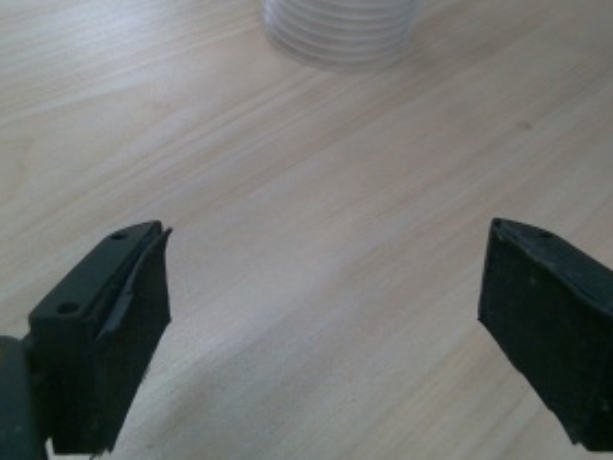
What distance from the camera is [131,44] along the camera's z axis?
0.658 ft

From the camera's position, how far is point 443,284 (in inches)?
6.28

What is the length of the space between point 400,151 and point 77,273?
0.141m

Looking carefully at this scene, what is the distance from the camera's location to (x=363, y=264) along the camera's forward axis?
0.522 ft

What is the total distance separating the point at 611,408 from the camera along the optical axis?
7.2cm

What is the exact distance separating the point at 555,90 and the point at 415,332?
147mm

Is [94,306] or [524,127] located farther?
[524,127]

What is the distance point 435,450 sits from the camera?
132 mm

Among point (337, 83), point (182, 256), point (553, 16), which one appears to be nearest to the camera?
point (182, 256)

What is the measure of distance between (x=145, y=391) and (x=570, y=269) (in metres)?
0.107

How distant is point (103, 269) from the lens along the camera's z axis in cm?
7.6

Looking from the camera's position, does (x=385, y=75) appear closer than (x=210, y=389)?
No

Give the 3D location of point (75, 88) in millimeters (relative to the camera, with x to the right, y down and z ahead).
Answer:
(-93, -57, 183)

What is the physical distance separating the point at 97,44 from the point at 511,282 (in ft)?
0.624

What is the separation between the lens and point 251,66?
204 millimetres

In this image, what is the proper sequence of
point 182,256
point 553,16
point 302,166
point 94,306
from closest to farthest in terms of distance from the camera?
point 94,306 → point 182,256 → point 302,166 → point 553,16

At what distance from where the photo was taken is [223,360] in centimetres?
13.6

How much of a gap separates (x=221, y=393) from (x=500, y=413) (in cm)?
8.0

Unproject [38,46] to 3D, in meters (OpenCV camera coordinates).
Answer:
(-0.114, -0.078, 0.192)

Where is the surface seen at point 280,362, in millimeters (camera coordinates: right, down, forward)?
(-8, 39, 138)

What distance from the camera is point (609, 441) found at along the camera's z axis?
2.91 inches

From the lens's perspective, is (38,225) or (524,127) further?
(524,127)

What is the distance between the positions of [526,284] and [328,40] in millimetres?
146
